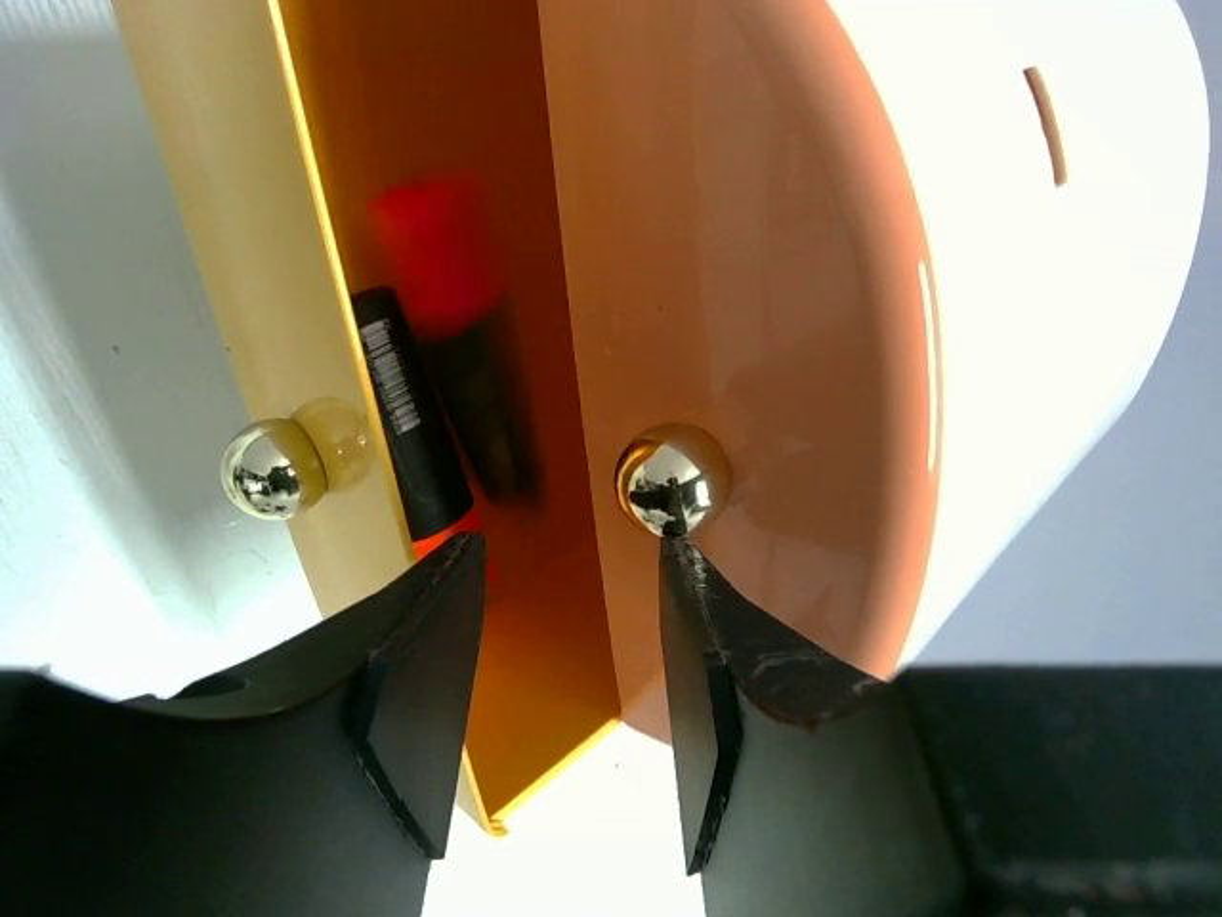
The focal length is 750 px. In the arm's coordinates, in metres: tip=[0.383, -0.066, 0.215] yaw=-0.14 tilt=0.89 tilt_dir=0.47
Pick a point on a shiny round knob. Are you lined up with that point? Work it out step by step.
Shiny round knob: at (673, 472)
Going straight down, the gripper lands at: (202, 354)
Gap right in the image ≈ 0.015 m
Gap up in the image ≈ 0.017 m (measured in the arm's xy plane; from this camera angle, the point appears below the landing spot)
Image right, in the arm's axes = (cos(yaw), sin(yaw)) = (cos(-0.14), sin(-0.14)) = (0.990, -0.140)
Image up, in the arm's axes = (-sin(yaw), cos(yaw)) = (0.140, 0.990)
Move = gap right × image right + gap up × image up = 0.015 × (0.990, -0.140) + 0.017 × (0.140, 0.990) = (0.017, 0.015) m
Goal = tip + move = (0.383, -0.066) + (0.017, 0.015) = (0.400, -0.051) m
Distance to move = √(0.017² + 0.015²) = 0.023 m
Lined up (within 0.02 m)? 0.023 ≥ 0.02, so no
